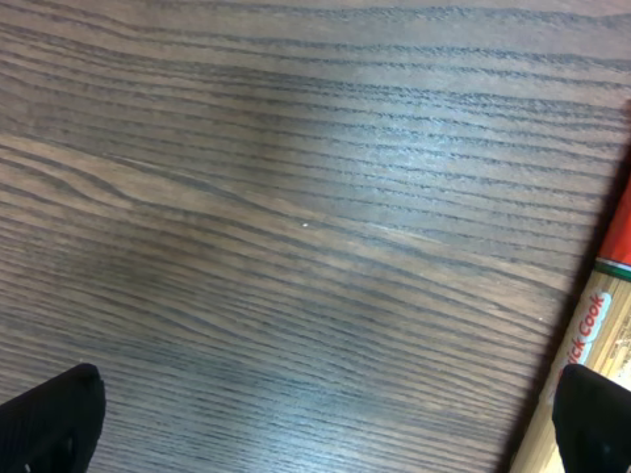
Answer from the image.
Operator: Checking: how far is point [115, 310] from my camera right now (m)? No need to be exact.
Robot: roughly 0.18 meters
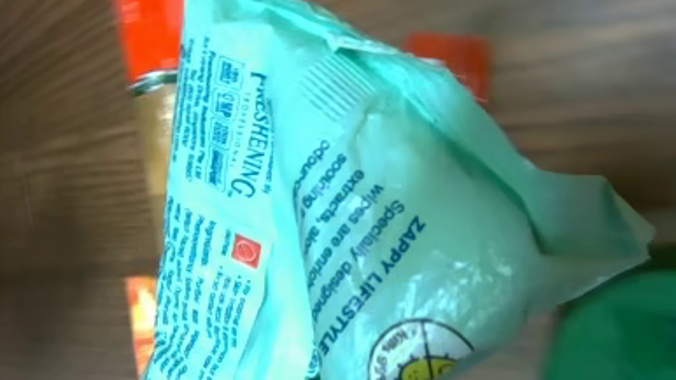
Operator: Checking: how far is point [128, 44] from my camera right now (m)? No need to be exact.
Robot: roughly 0.25 meters
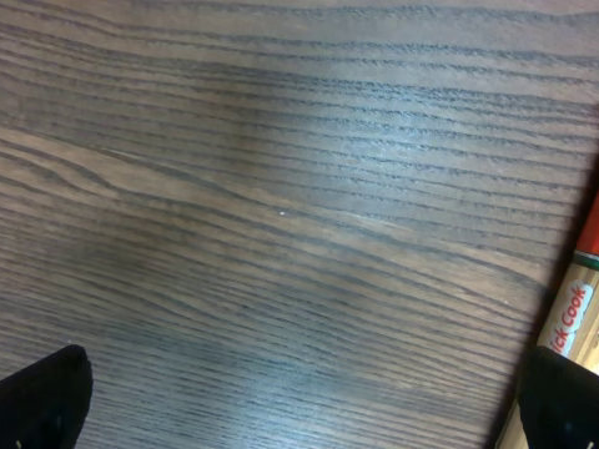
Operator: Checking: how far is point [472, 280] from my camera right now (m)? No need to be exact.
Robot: roughly 0.18 meters
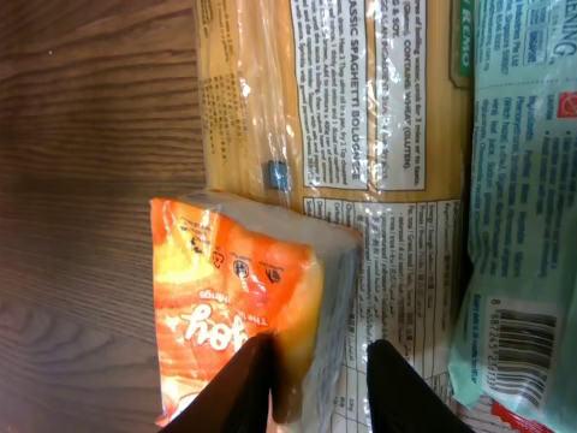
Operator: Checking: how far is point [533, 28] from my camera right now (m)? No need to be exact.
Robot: roughly 0.08 meters
